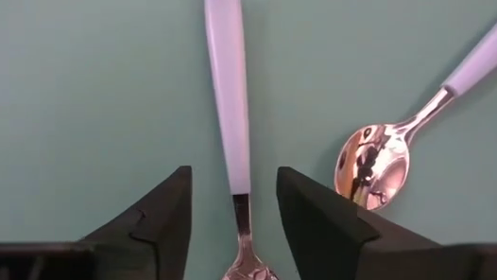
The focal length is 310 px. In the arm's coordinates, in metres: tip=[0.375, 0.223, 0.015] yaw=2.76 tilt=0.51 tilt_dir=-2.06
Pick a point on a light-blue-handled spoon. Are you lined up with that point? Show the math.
Light-blue-handled spoon: at (226, 95)
Going straight down, the gripper lands at: (233, 178)
Error right in the image ≈ -0.003 m
Error up in the image ≈ 0.032 m
Image right, in the arm's axes = (cos(yaw), sin(yaw)) = (cos(2.76), sin(2.76)) = (-0.928, 0.372)
Image up, in the arm's axes = (-sin(yaw), cos(yaw)) = (-0.372, -0.928)
Move = error right × image right + error up × image up = -0.003 × (-0.928, 0.372) + 0.032 × (-0.372, -0.928) = (-0.009, -0.031) m
Goal = tip + move = (0.375, 0.223) + (-0.009, -0.031) = (0.366, 0.192) m
Distance to move = √((-0.009)² + (-0.031)²) = 0.032 m
Lined up (within 0.02 m)? 0.032 ≥ 0.02, so no
